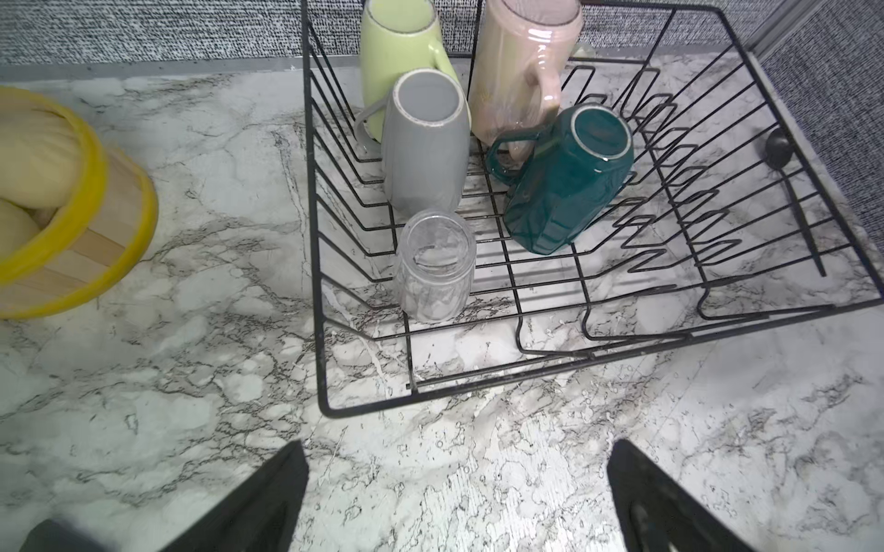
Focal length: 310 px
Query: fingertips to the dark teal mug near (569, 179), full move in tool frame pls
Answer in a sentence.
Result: To bring the fingertips to the dark teal mug near (569, 179), the gripper must move 0.088 meters right, 0.048 meters up and 0.175 meters forward.
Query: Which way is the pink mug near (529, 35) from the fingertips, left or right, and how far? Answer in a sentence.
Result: The left/right displacement of the pink mug near (529, 35) relative to the tool tip is 0.061 meters right.
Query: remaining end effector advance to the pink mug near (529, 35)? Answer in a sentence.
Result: Looking down the gripper's axis, the fingertips are behind the pink mug near (529, 35) by 0.234 meters.
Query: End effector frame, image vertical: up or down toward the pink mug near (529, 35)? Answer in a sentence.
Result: To be aimed dead at the pink mug near (529, 35), I should move in my camera view up.
